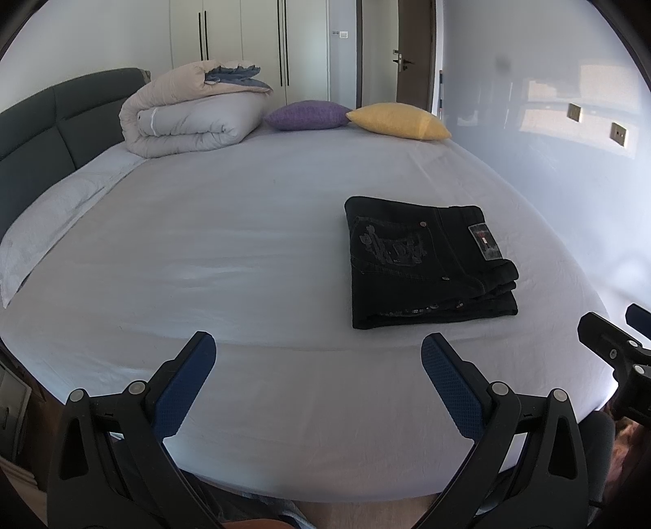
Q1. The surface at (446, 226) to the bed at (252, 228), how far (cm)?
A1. About 49.1 cm, straight-line.

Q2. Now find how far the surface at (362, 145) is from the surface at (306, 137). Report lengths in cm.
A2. That's roughly 30.1 cm.

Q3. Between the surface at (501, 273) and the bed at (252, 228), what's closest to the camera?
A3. The surface at (501, 273), by the look of it.

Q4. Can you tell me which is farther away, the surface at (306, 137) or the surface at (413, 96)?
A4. The surface at (413, 96) is farther.

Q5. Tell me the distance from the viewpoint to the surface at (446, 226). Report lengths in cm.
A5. Looks like 55.6 cm.

